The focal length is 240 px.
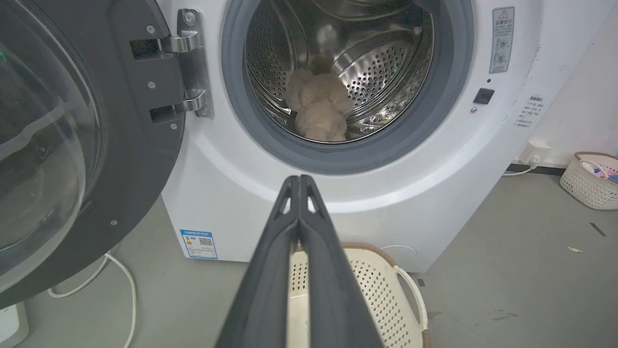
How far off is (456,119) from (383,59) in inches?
14.91

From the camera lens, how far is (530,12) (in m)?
0.262

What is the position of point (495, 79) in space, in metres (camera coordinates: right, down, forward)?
(0.271, -0.124, 0.319)

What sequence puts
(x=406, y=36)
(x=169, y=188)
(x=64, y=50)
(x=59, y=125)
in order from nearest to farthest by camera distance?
(x=59, y=125), (x=64, y=50), (x=169, y=188), (x=406, y=36)

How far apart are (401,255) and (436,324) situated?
0.177 meters

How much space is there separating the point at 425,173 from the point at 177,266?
60.5cm

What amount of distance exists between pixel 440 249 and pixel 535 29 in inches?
17.38

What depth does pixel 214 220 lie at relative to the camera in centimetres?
48.4

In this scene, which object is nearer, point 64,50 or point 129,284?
point 64,50

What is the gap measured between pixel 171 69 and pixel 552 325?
0.961m

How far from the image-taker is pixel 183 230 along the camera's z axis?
50.7cm

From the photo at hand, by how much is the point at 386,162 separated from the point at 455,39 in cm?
20.1

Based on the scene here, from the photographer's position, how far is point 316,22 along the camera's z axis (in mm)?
605

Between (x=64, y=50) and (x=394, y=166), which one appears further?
(x=394, y=166)

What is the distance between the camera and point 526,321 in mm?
543

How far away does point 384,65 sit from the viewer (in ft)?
2.192

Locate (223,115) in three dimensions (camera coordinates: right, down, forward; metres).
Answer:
(-0.125, -0.081, 0.366)

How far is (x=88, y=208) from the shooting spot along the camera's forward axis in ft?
0.902

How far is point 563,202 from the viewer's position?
904 mm

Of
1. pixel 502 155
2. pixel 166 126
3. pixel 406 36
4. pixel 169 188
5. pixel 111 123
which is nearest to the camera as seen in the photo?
pixel 111 123

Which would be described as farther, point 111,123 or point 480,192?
point 480,192

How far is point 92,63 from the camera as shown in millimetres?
219

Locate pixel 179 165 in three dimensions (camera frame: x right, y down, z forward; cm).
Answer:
(-20.9, -0.4, 39.9)
